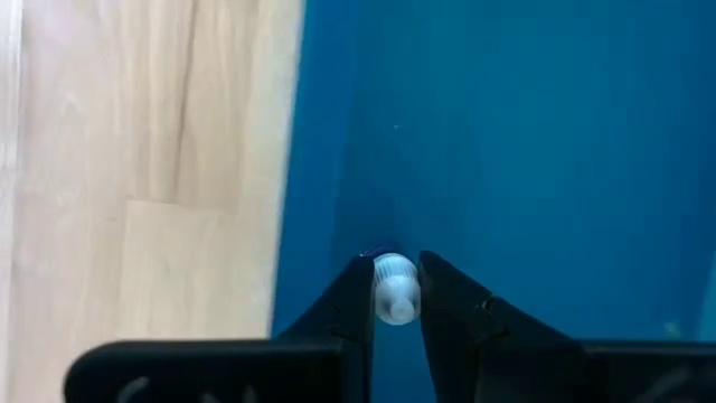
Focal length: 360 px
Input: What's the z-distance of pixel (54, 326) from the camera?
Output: 0.160 m
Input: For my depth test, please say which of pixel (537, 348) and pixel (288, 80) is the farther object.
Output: pixel (288, 80)
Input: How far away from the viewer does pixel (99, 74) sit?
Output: 0.150 m
